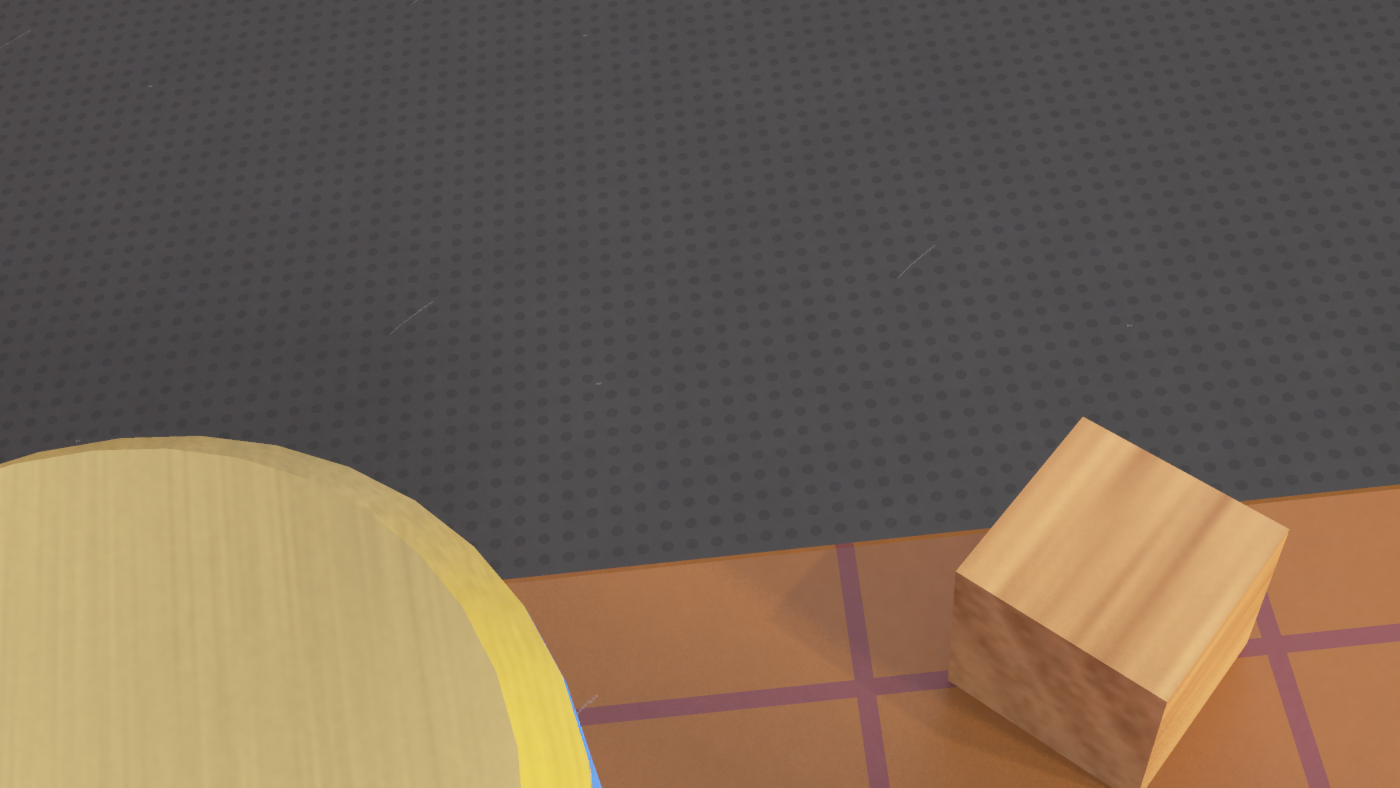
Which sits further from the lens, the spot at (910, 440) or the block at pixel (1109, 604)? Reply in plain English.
Comparing the spot at (910, 440) and the block at pixel (1109, 604), the more distant object is the spot at (910, 440).
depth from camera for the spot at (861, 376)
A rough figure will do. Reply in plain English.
In camera coordinates, the spot at (861, 376) has a depth of 42 inches.
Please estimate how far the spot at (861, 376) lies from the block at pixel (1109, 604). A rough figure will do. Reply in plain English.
The real-world distance between the spot at (861, 376) and the block at pixel (1109, 604) is approximately 34 inches.
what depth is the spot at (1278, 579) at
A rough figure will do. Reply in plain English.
As far as I can tell, the spot at (1278, 579) is 9 inches from the camera.
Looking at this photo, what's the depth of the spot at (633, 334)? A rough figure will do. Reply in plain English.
From where the picture was taken, the spot at (633, 334) is about 43 inches away.
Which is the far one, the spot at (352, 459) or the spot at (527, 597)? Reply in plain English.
When the spot at (352, 459) and the spot at (527, 597) are compared by camera distance, the farther is the spot at (352, 459).
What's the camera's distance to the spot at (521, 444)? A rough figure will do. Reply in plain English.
From where the picture was taken, the spot at (521, 444) is about 41 inches away.
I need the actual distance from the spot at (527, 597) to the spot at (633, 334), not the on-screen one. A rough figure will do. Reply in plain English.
The actual distance between the spot at (527, 597) and the spot at (633, 334) is close to 34 inches.
